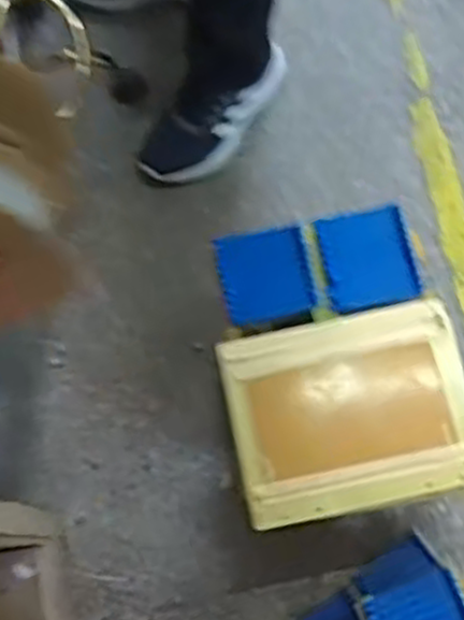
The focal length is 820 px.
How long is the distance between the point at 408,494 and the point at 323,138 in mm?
603

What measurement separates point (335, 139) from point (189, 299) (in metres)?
0.33

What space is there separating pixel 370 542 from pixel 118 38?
833mm

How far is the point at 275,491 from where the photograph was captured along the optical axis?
2.717ft

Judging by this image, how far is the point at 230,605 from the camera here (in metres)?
1.06

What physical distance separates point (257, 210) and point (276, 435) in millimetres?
444

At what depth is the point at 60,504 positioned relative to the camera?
42.56 inches

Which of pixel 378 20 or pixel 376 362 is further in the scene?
pixel 378 20

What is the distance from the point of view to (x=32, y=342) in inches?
47.60

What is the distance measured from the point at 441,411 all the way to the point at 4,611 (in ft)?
1.83

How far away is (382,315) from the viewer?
0.88m

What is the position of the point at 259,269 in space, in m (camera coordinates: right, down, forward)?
(0.031, -0.045, 0.903)

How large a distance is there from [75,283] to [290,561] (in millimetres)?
481

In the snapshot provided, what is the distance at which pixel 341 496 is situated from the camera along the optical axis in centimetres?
82.9

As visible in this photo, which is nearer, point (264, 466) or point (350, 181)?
point (264, 466)

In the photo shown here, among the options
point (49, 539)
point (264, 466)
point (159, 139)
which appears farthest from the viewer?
point (159, 139)

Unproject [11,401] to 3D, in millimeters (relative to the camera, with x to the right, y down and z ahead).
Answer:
(-309, 128, 1160)

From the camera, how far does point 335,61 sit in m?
1.26

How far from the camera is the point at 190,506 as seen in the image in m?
1.10

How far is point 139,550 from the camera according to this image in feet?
3.54

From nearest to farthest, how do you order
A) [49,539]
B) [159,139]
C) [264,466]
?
1. [264,466]
2. [49,539]
3. [159,139]

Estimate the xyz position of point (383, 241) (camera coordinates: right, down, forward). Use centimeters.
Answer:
(16.7, -7.5, 89.0)

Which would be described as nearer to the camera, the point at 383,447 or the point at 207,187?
the point at 383,447
